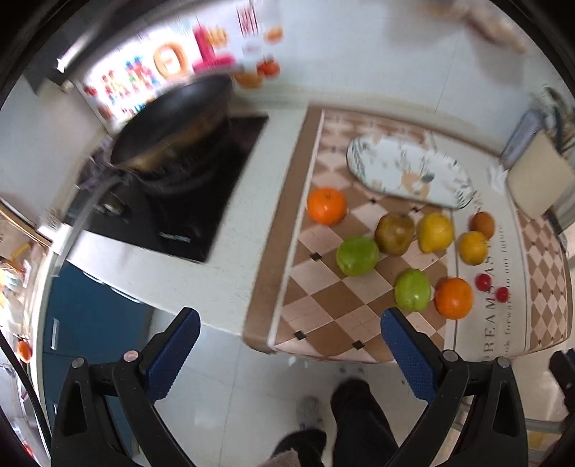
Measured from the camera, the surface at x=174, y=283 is 13.1in away.
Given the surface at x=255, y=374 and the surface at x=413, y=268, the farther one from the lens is the surface at x=255, y=374.
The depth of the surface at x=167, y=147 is 10.6in.
